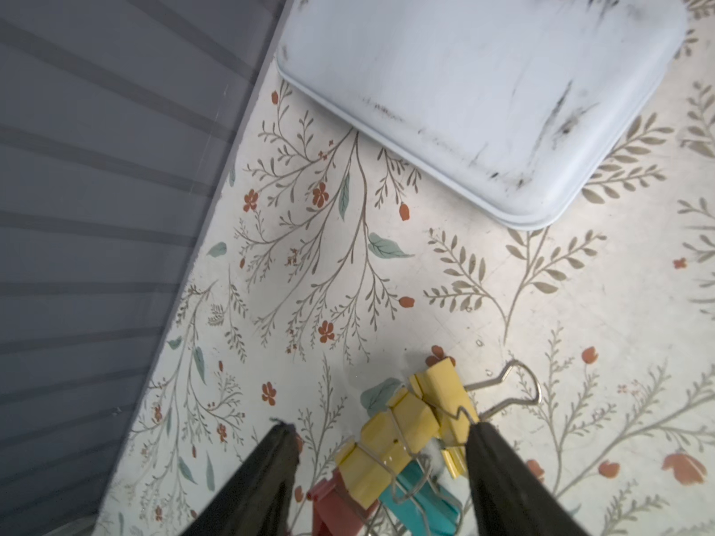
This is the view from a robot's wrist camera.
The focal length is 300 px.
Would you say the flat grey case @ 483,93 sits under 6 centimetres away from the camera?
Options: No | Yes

No

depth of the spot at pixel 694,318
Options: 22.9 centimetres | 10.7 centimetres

10.7 centimetres

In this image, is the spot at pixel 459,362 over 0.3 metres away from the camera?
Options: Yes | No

No

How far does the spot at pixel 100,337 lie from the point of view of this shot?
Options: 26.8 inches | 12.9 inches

12.9 inches

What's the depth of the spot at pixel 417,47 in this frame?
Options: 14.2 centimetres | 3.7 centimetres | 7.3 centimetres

14.2 centimetres

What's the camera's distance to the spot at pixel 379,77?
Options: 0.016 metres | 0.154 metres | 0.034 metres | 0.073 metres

0.154 metres

